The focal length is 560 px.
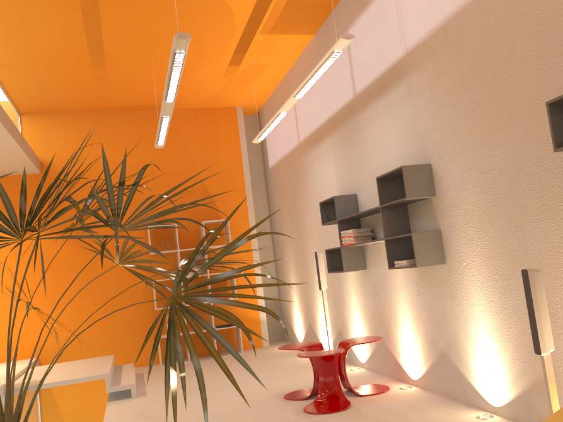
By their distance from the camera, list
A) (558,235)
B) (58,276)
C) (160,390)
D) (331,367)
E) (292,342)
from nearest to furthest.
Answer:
(558,235) → (331,367) → (160,390) → (58,276) → (292,342)

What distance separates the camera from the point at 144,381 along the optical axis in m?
6.93

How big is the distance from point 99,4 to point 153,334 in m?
4.82

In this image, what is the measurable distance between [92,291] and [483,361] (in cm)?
593

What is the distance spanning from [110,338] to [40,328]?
96 centimetres

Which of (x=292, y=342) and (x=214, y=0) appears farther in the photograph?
(x=292, y=342)

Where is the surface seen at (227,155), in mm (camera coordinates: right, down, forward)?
(-864, -891, 8937)

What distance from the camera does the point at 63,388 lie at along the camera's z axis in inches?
311

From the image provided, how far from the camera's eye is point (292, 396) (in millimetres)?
5098

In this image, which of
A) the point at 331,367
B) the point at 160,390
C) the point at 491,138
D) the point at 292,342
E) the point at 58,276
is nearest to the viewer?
the point at 491,138

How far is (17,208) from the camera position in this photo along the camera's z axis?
8.05 metres

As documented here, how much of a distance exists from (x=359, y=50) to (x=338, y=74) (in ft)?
1.87

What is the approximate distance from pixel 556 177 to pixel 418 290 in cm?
188

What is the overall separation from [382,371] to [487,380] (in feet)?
5.85

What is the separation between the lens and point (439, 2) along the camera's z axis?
160 inches

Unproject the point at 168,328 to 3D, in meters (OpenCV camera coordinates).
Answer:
(-0.49, 0.51, 2.46)

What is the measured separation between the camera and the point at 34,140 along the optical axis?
8218 millimetres

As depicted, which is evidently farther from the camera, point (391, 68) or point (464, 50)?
point (391, 68)

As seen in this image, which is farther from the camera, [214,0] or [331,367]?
[214,0]

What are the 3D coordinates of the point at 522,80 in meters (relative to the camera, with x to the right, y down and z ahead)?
(1.44, -0.78, 3.29)

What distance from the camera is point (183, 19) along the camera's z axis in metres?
5.81

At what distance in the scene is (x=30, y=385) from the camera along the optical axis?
5.74 m

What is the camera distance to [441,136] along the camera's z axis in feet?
13.7
